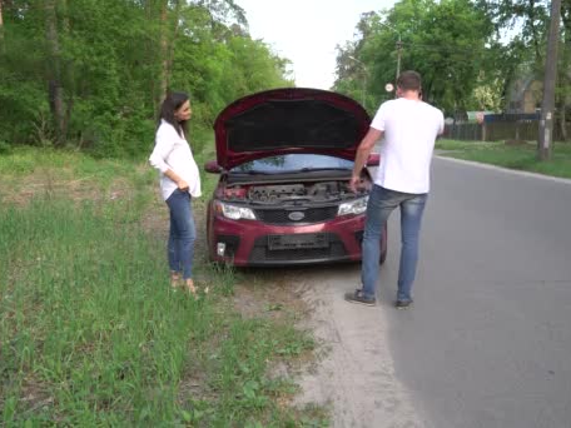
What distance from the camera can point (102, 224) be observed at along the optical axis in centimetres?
792

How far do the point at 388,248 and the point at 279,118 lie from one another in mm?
2070

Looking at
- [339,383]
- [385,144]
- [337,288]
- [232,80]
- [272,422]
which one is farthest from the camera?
[232,80]

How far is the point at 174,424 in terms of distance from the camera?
290cm

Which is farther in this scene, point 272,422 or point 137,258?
point 137,258

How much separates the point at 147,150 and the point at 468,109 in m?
51.5

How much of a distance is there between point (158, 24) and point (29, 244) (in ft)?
54.5

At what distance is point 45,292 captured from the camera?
192 inches

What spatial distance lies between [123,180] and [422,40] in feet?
142

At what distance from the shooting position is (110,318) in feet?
14.2

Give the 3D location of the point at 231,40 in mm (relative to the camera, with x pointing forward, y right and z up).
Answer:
(56140, -4963, 15820)

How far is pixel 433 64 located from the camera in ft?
169

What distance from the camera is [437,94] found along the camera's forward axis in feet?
176

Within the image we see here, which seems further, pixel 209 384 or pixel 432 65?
pixel 432 65

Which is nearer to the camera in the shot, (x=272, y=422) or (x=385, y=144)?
(x=272, y=422)

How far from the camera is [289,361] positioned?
3935mm

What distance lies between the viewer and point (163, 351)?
3741mm

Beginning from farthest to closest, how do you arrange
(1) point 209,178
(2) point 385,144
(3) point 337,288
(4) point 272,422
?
(1) point 209,178
(3) point 337,288
(2) point 385,144
(4) point 272,422

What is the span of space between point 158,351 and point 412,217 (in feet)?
7.54

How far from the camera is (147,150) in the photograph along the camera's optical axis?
21.7 meters

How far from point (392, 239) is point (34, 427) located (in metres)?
5.73

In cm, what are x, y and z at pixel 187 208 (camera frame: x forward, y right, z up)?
(519, -83, 5)

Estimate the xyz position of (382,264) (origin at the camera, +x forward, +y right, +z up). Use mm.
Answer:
(6498, 1029, -538)
